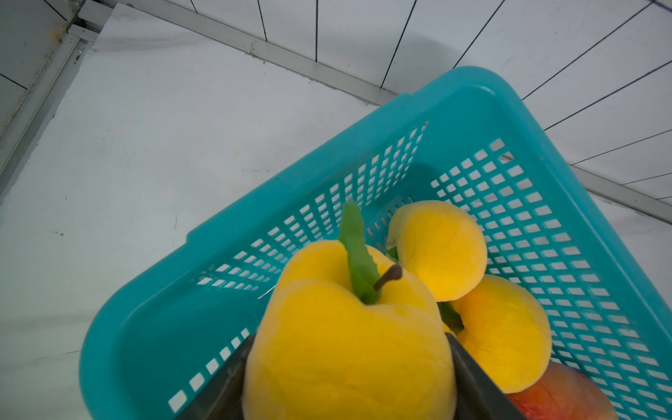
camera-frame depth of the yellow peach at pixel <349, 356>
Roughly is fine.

approximately 6 cm

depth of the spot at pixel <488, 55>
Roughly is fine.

approximately 21 cm

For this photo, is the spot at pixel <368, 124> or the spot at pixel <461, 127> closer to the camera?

the spot at pixel <368, 124>

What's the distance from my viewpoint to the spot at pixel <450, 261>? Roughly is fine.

approximately 16 cm

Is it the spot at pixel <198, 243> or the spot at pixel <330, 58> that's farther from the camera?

the spot at pixel <330, 58>

